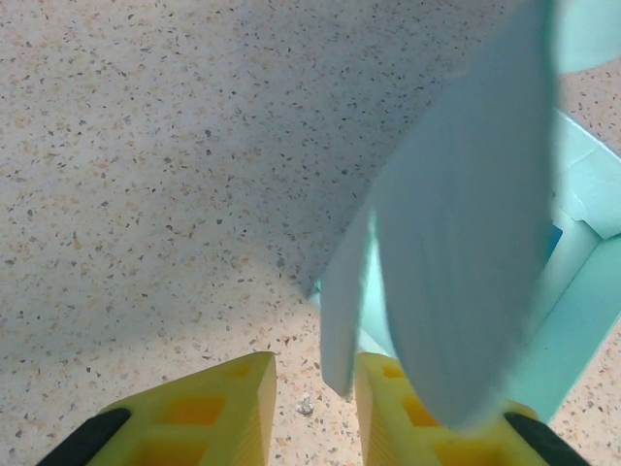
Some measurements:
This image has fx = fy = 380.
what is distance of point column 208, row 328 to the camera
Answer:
185 millimeters
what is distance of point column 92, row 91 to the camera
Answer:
211 millimeters
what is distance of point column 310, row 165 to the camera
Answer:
213 millimeters
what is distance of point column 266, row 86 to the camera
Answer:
223 millimeters
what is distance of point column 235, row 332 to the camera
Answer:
186 millimeters
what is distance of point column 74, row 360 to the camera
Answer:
176 millimeters
